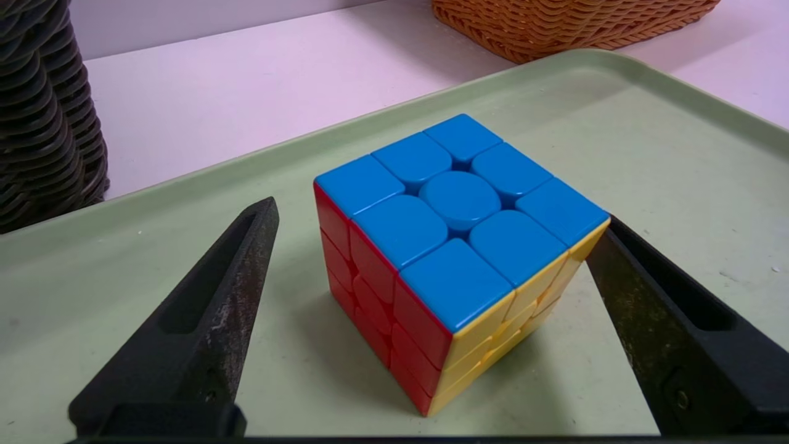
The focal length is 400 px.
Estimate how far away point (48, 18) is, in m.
0.112
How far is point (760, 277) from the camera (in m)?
0.158
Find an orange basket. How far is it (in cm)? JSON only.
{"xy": [527, 29], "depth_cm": 25.2}
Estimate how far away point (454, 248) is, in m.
0.090
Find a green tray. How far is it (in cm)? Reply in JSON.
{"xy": [669, 156], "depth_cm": 20.9}
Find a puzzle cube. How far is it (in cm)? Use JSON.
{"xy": [461, 235], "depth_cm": 9.5}
